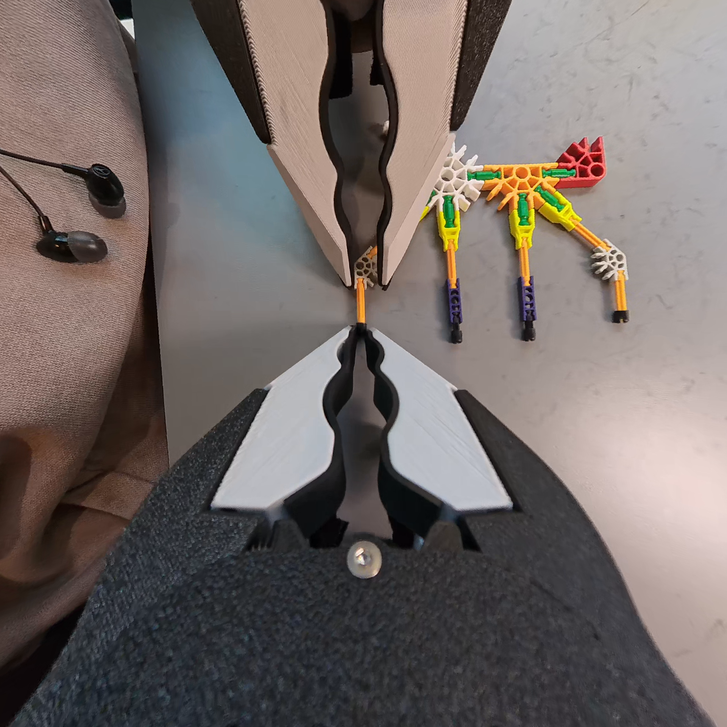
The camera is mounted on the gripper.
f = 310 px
The Euclidean distance from the red corner connector @ <582, 165> to the white hub @ <452, 177> measures 7 cm.
A string stretched from the point at <715, 221> to the point at <400, 170> would measure 17 cm.
Along the camera's viewing axis, the white hub @ <452, 177> is 16 cm out.
The distance from the rod @ <361, 304> to the point at <122, 485> is 16 cm.
From the lens, the rod @ <361, 304> is about 15 cm away.
The depth of the point at <122, 485> is 16 cm.
